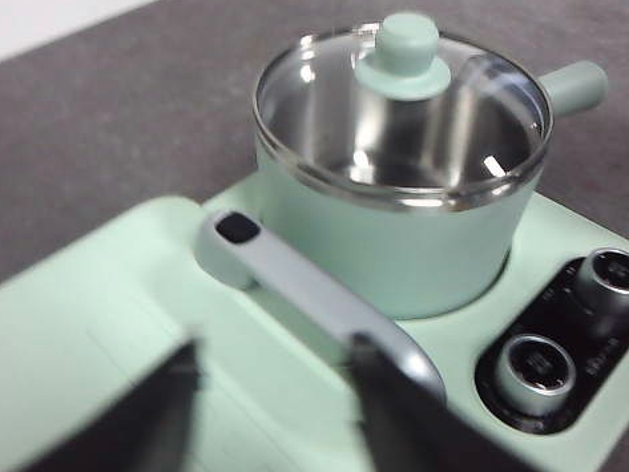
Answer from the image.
The forward offset of the knob at column 535, row 372 from the gripper's fingertips along the gripper's axis is 5.1 inches.
Looking through the wrist camera, the vertical separation between the gripper's forward line and the knob at column 535, row 372 is 4.1 inches down.
